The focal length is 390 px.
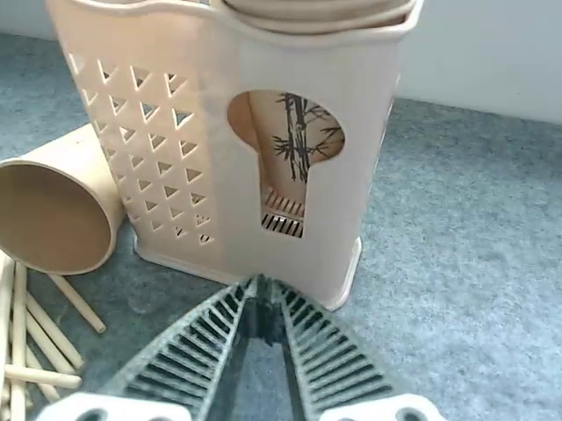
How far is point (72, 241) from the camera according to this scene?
0.250m

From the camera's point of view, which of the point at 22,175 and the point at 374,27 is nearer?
the point at 374,27

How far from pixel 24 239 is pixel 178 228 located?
95mm

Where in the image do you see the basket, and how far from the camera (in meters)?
(176, 167), 0.190 meters

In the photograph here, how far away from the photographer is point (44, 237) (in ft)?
0.802

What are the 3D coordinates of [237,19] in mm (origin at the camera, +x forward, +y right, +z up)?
(129, -17, 62)

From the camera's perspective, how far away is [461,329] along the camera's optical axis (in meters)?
0.226

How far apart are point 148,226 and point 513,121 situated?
36.5cm

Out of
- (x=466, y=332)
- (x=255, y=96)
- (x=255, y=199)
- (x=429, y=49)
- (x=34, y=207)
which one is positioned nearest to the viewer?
(x=255, y=96)

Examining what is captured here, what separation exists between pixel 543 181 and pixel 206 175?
0.288m

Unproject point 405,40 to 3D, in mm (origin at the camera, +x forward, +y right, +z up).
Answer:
(128, 37, 55)

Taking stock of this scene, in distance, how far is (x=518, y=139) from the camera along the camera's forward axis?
0.376m

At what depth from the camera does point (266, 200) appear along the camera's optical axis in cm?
19.2

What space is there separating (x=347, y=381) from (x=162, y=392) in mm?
39

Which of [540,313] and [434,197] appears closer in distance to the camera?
[540,313]

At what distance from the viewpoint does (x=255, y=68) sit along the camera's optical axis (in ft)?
0.458

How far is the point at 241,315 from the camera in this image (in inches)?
4.36

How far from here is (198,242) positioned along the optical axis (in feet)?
0.743
